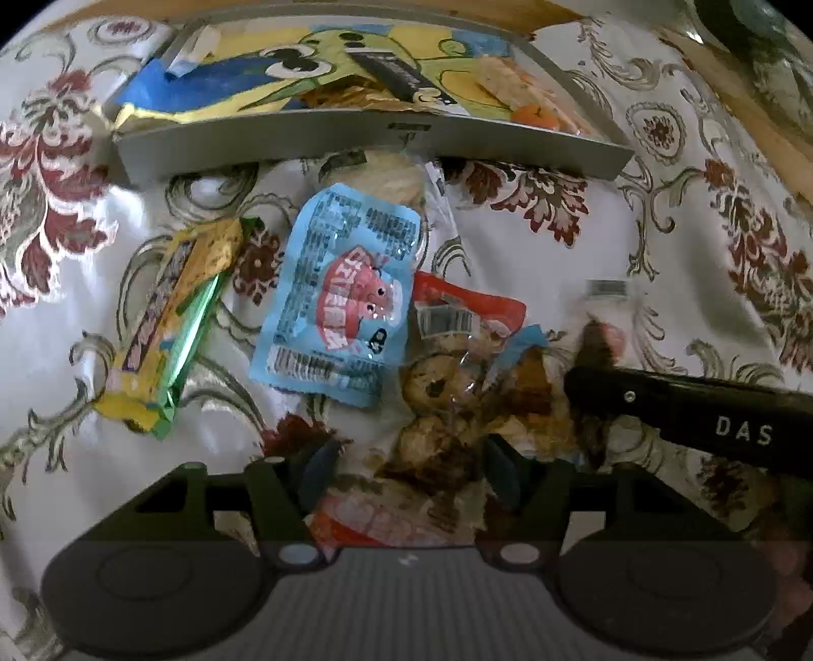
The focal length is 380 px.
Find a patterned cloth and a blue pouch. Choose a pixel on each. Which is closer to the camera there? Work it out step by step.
Patterned cloth: pixel (710, 237), depth ≈ 20.3 cm
Blue pouch: pixel (334, 324), depth ≈ 15.3 cm
Compare the depths: 15.3 < 20.3
Closer: blue pouch
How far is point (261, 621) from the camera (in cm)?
4.1
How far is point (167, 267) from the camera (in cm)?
15.6
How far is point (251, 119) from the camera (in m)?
0.152
